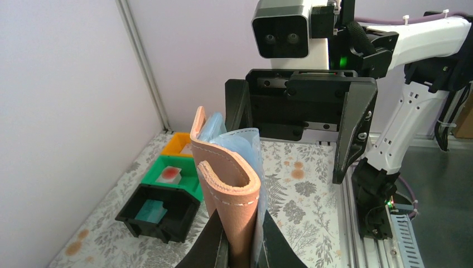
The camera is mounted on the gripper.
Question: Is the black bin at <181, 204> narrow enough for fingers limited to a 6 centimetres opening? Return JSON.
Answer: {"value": false}

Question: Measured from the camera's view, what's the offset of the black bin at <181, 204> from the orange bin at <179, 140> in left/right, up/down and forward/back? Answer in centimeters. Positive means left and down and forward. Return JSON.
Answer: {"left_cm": -4.7, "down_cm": 17.3, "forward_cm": -17.9}

